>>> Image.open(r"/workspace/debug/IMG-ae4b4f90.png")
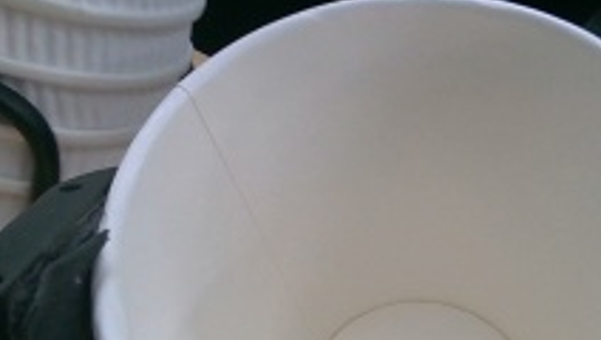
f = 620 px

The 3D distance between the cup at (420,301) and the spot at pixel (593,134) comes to 5.7 cm.
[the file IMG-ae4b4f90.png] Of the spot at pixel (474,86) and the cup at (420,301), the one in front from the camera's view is the spot at pixel (474,86).
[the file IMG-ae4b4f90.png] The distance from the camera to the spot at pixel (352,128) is 10.5 cm.
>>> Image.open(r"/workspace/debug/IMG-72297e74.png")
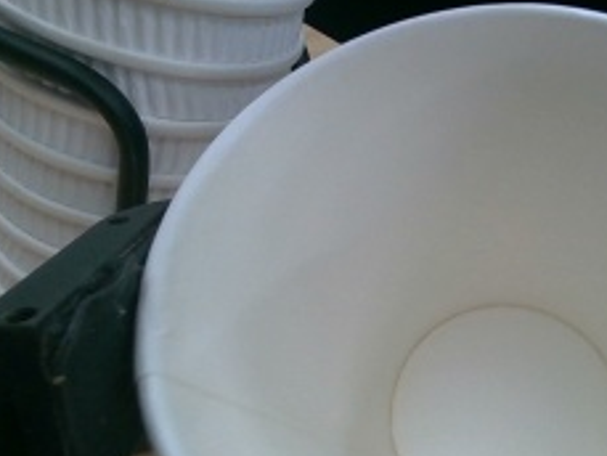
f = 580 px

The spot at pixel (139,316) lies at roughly 8.4 cm from the camera.
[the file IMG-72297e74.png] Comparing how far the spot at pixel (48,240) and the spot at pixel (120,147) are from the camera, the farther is the spot at pixel (48,240).
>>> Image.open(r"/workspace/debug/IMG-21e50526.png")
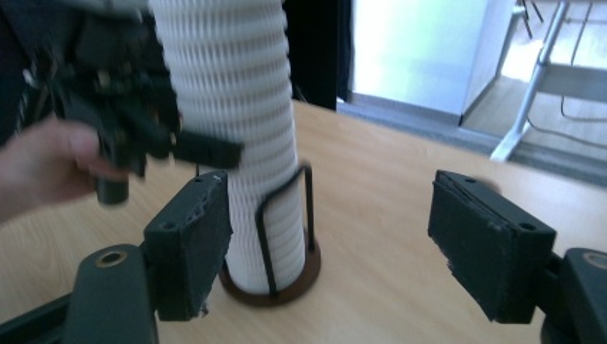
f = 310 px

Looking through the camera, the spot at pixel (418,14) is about 159.8 cm away.
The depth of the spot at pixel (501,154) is 147.4 cm.
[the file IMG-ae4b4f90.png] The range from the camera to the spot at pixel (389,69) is 10.0 cm.
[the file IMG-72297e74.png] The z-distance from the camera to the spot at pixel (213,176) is 9.2 cm.
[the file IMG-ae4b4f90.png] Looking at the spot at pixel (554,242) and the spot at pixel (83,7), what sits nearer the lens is the spot at pixel (554,242).
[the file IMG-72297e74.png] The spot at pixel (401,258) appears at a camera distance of 11.3 cm.
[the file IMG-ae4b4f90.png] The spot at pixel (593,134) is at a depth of 8.8 cm.
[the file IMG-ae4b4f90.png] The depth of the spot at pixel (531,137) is 9.6 cm.
